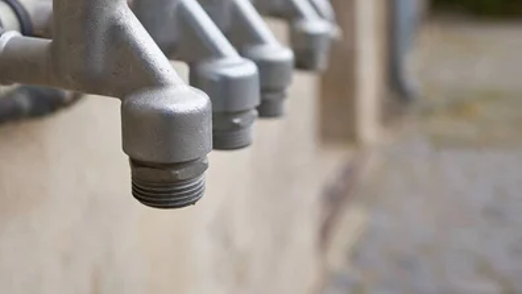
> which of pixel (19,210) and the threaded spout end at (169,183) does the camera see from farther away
pixel (19,210)
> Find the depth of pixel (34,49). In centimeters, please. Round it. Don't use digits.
forty-nine centimetres
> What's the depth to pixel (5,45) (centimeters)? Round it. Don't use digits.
fifty centimetres
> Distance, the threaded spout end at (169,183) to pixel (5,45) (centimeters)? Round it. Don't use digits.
nine centimetres
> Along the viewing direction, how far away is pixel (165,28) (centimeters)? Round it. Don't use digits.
fifty-eight centimetres
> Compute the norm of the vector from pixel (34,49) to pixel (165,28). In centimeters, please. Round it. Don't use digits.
eleven centimetres
